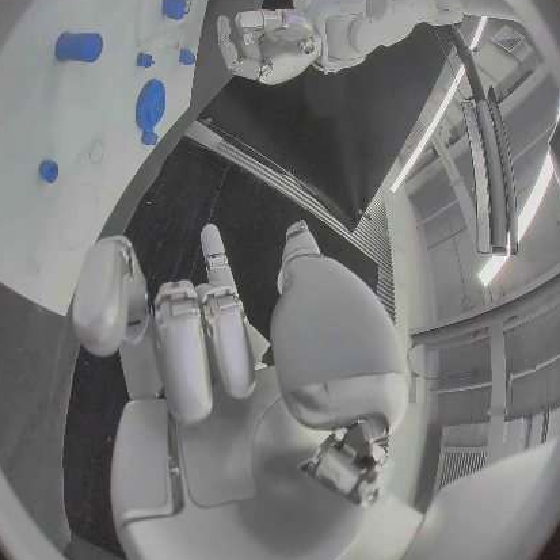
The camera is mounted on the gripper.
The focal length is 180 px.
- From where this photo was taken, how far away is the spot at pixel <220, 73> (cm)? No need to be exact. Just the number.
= 36
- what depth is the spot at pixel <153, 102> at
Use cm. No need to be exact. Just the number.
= 16
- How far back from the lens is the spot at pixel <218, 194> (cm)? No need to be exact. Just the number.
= 77
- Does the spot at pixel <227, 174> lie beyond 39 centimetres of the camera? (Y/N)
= Y.
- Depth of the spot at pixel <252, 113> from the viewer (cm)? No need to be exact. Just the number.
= 86
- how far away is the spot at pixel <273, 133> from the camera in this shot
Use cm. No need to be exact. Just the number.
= 93
